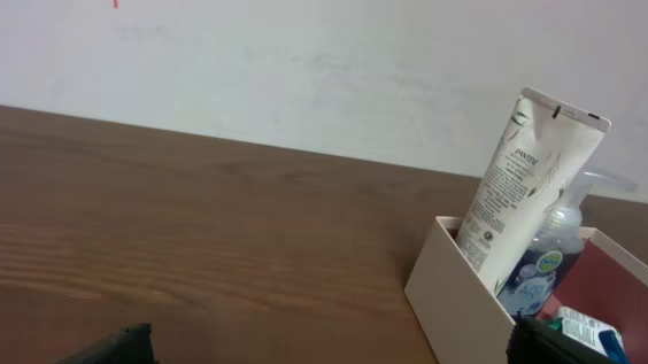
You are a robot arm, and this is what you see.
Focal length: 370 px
Input: How far sideways must you move the gripper to be aligned with the bottle at pixel 549,257? Reply in plain English.
Output: To be in line with the bottle at pixel 549,257, the fingertips should slide 19.2 centimeters to the right.
Input: Looking at the gripper, is the tube at pixel 555,132 off to its left or its right? Reply in plain English.
Output: Relative to the gripper, the tube at pixel 555,132 is on the right.
Input: If the end effector travels 10 centimeters straight along where it's pointed, does it stop short of the bottle at pixel 549,257? Yes or no?
Output: yes
Input: In gripper-forward terms, how far away is the tube at pixel 555,132 from the tips? Reply in plain English.
Output: Counting only the direction the gripper points, the tube at pixel 555,132 is ahead of the jaw tips by 17.1 centimeters.
